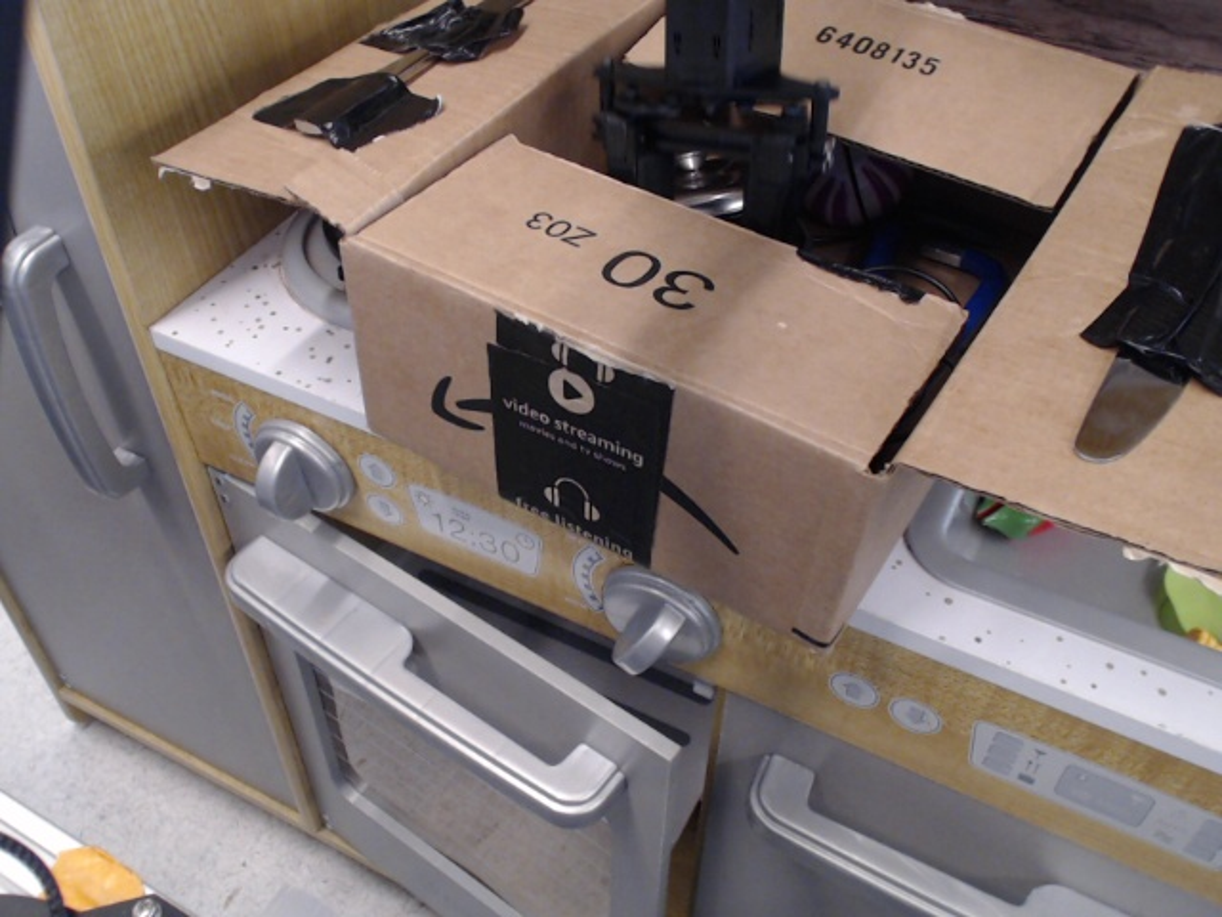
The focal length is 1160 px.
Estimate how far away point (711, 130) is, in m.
0.45
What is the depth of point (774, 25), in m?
0.45
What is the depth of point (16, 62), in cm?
16.8
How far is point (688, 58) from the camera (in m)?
0.44
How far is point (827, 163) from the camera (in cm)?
43.7
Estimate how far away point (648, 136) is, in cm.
46.7
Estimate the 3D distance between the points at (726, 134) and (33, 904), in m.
0.34
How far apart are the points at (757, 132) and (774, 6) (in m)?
0.05
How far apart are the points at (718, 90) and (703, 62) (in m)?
0.01
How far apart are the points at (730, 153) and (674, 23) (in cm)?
5.2
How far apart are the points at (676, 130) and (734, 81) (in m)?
0.04
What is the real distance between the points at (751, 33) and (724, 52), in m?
0.02
